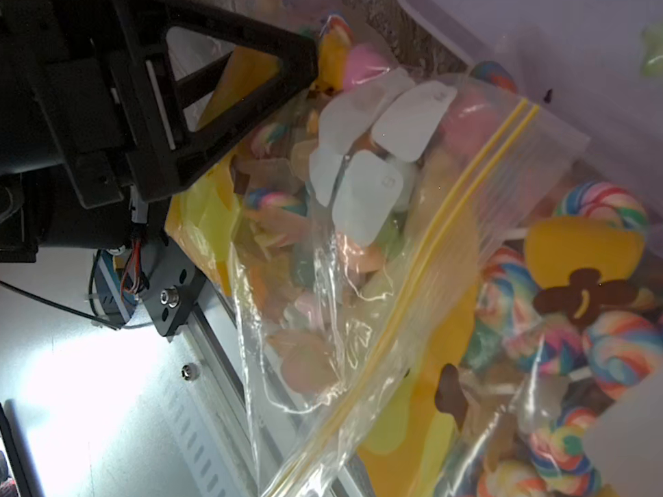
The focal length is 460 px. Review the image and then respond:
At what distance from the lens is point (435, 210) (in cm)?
14.4

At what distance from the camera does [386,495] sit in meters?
0.18

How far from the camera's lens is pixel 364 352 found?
0.550 feet

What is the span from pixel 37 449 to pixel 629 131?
62.9 centimetres

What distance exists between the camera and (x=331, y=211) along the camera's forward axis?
0.580ft

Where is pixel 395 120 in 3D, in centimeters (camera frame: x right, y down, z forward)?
(2.2, -3.8, 15.4)

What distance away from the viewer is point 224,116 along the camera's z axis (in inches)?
7.71

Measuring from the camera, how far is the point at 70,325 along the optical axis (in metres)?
0.47

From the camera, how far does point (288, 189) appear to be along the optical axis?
19.9 cm

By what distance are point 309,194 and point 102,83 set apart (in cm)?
7.6

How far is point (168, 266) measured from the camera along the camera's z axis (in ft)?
1.12

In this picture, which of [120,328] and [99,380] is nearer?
[120,328]

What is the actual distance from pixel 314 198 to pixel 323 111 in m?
0.03

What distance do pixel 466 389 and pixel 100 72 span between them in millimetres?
153

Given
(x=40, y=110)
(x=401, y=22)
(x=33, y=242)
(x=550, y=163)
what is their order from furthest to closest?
(x=33, y=242)
(x=401, y=22)
(x=40, y=110)
(x=550, y=163)

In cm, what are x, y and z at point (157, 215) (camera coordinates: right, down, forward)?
(-12.0, -2.0, 34.9)

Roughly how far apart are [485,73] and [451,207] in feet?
0.18

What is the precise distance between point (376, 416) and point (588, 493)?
79 mm

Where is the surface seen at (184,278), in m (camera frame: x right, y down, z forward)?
(-0.099, 0.021, 0.333)

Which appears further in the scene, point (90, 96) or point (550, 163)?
point (90, 96)

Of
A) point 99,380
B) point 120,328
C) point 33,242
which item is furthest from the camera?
point 99,380

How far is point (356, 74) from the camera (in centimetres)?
18.2

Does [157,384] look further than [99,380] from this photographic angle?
No
